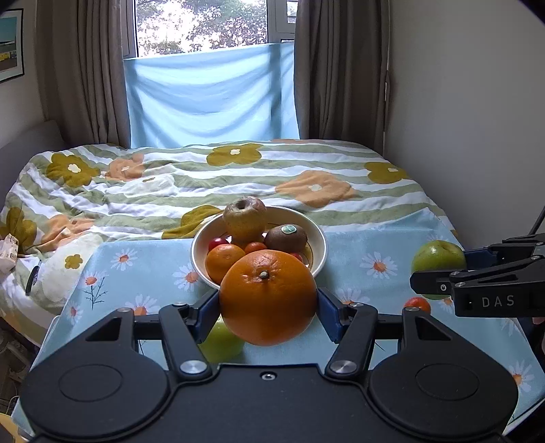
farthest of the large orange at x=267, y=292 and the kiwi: the kiwi
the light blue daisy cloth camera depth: 36.9 centimeters
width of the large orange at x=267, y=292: 5.2 centimeters
